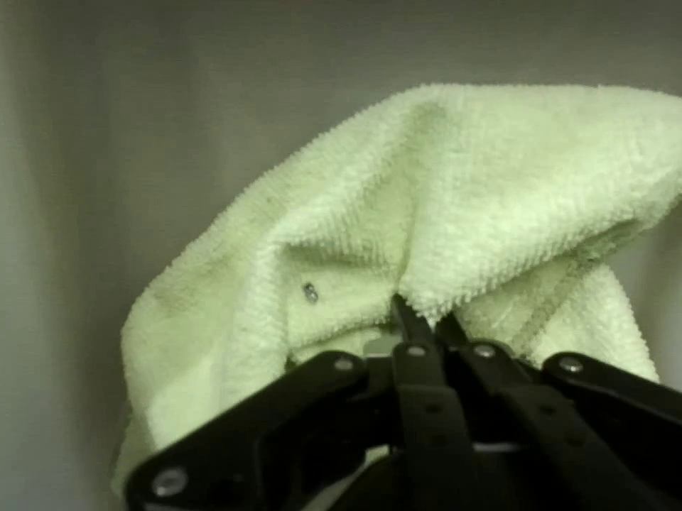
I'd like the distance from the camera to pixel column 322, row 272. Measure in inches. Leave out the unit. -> 6.0
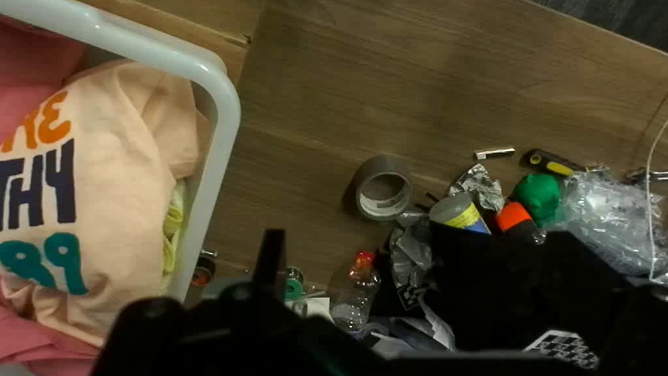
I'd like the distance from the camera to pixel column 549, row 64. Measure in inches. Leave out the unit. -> 25.8
